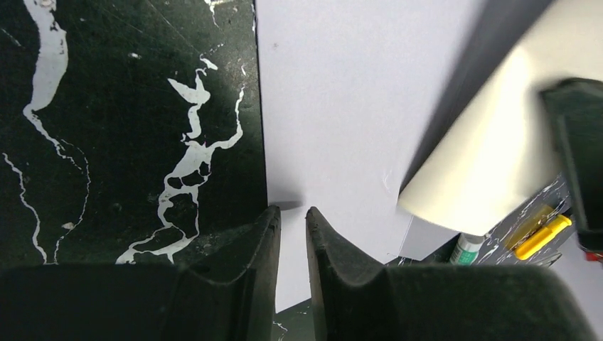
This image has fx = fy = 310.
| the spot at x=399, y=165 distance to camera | 18.0 cm |
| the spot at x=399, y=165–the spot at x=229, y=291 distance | 15.3 cm |
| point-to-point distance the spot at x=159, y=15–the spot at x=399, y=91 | 10.7 cm |
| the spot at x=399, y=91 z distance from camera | 14.5 cm |
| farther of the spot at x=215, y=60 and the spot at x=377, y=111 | the spot at x=377, y=111 |
